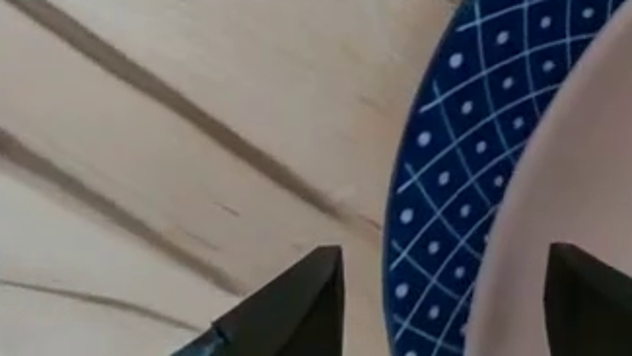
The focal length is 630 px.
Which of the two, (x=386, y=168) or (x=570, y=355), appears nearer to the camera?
(x=570, y=355)

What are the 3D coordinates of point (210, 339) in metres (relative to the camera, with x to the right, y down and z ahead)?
(-0.011, 0.018, 0.071)

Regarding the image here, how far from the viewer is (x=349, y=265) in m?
0.157

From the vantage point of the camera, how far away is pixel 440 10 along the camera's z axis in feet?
0.455

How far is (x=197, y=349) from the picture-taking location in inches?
2.70

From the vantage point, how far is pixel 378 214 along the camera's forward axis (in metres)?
0.153

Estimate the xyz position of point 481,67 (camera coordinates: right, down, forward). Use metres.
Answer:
(0.032, -0.021, 0.119)

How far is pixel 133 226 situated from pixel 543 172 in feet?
0.318

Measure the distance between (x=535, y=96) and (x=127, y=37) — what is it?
0.297 feet

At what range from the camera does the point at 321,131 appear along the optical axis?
0.148m

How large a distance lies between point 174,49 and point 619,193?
0.346 feet

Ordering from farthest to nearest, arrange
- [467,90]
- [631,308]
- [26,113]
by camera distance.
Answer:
1. [26,113]
2. [467,90]
3. [631,308]

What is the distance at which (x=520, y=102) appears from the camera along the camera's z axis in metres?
0.123

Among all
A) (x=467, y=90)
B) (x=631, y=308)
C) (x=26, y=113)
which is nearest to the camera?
(x=631, y=308)

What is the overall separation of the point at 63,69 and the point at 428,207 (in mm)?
88

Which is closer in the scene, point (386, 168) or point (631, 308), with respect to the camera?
point (631, 308)

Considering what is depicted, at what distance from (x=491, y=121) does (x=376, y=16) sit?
3.7 cm

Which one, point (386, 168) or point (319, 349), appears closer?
point (319, 349)

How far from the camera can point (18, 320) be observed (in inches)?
6.61

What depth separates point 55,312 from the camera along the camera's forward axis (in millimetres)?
166

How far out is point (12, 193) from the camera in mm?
159

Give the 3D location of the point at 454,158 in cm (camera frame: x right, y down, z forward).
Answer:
(2.8, -0.4, 12.5)
